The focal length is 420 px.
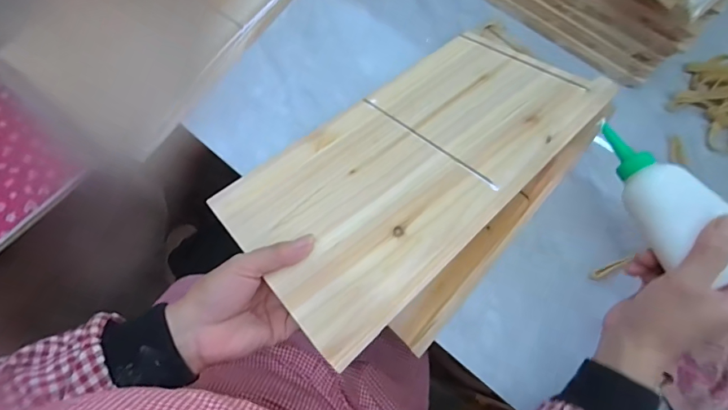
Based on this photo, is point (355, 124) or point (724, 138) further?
point (724, 138)

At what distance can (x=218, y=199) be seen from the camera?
42.9 centimetres

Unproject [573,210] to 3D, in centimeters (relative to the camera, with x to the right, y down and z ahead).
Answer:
(23.4, 0.6, 47.3)

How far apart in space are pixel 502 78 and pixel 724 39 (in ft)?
1.266

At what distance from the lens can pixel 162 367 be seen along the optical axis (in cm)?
31.5

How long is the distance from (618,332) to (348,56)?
1.378ft

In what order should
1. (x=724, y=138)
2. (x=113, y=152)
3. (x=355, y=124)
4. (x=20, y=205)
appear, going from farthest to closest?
(x=113, y=152)
(x=20, y=205)
(x=724, y=138)
(x=355, y=124)

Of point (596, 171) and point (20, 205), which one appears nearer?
point (596, 171)

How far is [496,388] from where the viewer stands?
400 millimetres

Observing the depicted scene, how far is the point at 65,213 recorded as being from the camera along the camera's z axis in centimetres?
97.9

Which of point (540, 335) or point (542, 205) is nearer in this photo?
point (540, 335)

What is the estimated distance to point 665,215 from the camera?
0.337 m

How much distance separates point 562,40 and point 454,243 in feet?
1.165

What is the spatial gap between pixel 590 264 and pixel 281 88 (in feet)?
1.314

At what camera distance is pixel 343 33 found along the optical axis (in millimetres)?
553

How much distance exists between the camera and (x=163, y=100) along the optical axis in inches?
39.55

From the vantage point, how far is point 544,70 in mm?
441

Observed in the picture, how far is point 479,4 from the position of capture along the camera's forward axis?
22.09 inches

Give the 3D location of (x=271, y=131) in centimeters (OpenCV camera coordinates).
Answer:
(-10.9, -8.6, 49.8)

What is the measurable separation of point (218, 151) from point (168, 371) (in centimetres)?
25.1

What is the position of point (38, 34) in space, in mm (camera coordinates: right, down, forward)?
(-601, -315, 780)

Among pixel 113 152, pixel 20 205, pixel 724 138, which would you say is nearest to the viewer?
pixel 724 138

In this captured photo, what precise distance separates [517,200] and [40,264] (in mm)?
1073
